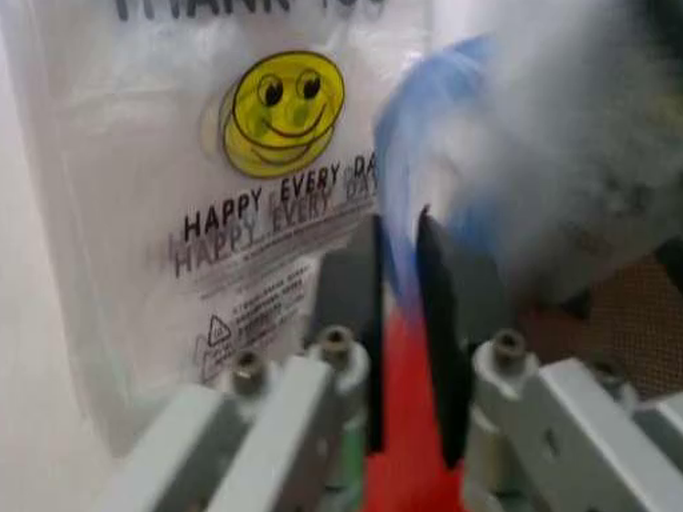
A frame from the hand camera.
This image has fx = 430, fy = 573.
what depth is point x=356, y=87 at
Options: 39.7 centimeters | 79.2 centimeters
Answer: 39.7 centimeters
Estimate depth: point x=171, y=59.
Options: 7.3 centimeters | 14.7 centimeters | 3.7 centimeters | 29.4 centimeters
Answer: 29.4 centimeters
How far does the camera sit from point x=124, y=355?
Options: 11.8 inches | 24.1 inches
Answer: 11.8 inches
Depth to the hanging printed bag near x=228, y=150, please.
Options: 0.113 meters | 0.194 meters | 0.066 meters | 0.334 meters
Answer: 0.334 meters
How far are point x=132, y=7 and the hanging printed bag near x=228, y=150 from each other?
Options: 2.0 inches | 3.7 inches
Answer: 3.7 inches
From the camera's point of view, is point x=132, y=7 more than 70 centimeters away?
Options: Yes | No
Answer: No
